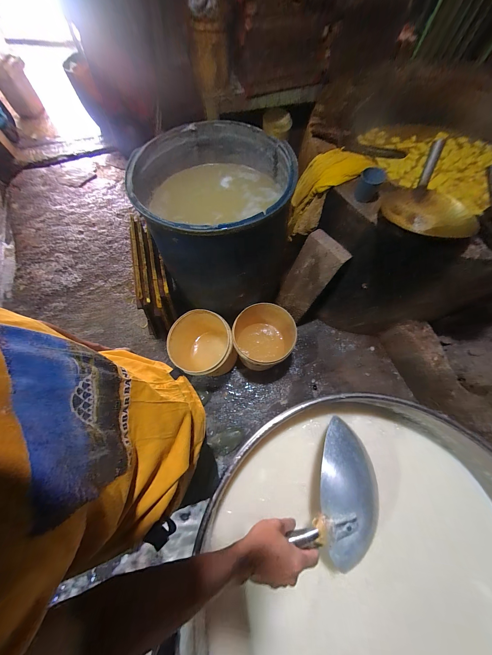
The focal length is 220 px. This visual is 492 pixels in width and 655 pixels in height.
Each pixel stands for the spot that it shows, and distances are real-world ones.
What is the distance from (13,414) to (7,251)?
2390 millimetres

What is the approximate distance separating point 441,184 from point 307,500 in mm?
1446

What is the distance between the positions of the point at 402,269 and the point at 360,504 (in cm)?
83.6

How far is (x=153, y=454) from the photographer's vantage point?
13.53 inches

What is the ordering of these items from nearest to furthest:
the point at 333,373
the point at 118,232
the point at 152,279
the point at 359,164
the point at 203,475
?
the point at 203,475 → the point at 359,164 → the point at 152,279 → the point at 333,373 → the point at 118,232

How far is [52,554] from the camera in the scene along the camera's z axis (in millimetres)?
178

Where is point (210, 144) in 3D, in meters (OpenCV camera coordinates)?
(-0.149, -0.766, 0.939)

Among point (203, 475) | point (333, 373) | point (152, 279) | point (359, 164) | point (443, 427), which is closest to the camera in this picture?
point (443, 427)

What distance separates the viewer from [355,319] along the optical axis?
52.26 inches

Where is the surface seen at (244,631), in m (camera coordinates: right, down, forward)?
(-0.003, 0.639, 0.472)

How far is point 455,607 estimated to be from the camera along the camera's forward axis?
543 millimetres

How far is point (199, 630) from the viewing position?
1.451ft

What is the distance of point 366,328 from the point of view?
4.438ft

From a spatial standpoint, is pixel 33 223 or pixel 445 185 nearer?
pixel 445 185

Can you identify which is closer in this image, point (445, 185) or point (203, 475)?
point (203, 475)

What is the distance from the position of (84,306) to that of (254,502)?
1.627m

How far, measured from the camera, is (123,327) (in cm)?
151.3

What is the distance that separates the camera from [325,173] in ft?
2.843

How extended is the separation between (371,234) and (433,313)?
0.604 meters

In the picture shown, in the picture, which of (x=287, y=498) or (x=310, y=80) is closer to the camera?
(x=287, y=498)

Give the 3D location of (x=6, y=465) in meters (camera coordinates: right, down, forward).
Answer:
(-0.170, 0.098, 0.159)

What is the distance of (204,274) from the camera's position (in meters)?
1.032

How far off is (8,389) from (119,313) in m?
1.518
